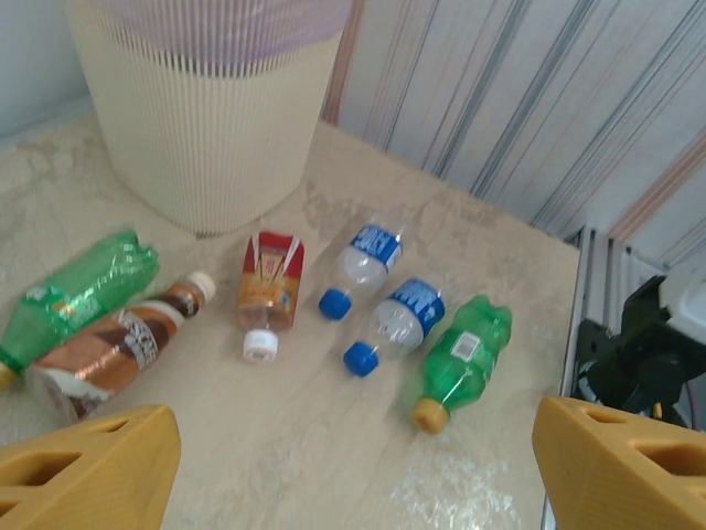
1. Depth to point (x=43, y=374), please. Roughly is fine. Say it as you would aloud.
Thirty centimetres
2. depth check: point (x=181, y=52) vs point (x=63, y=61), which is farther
Point (x=63, y=61)
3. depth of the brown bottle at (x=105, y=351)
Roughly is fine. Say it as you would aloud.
Thirty-two centimetres
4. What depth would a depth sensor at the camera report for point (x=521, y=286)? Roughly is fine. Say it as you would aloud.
Fifty-seven centimetres
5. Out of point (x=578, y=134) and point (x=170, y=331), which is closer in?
Point (x=170, y=331)
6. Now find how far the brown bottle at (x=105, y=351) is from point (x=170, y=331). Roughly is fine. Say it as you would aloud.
Six centimetres
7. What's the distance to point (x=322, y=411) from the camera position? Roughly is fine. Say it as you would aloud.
Thirty-nine centimetres
